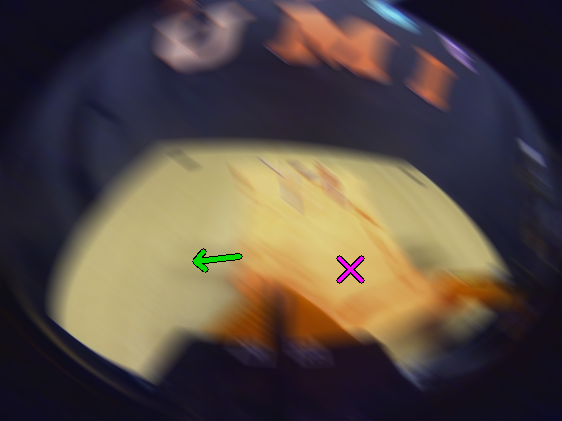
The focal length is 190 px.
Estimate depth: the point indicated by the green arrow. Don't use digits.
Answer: Two hundred fifty-eight millimetres
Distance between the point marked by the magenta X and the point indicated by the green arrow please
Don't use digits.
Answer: Two hundred forty-four millimetres
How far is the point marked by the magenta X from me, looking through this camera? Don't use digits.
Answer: Two hundred seventy millimetres
